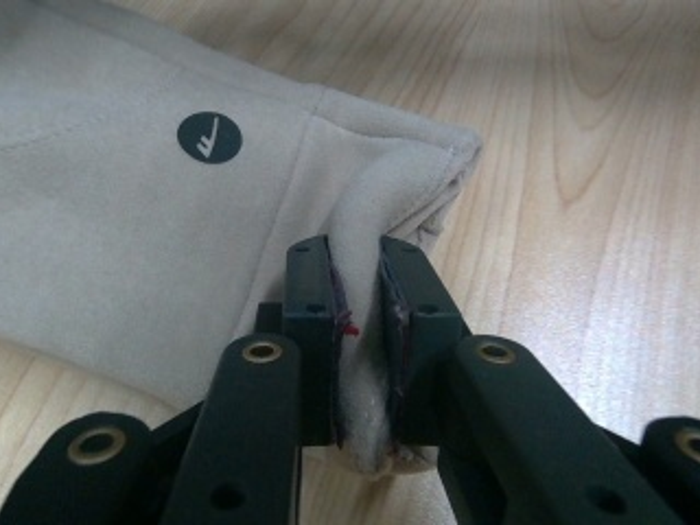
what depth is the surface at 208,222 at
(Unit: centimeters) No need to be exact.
13 centimeters
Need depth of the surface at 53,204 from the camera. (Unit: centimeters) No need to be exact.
12 centimeters
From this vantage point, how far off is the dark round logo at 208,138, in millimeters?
142 millimeters
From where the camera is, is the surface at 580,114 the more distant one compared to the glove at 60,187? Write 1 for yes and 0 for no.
1
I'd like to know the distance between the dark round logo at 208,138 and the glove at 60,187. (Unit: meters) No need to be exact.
0.04 meters
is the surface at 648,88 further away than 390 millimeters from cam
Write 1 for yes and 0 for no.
0
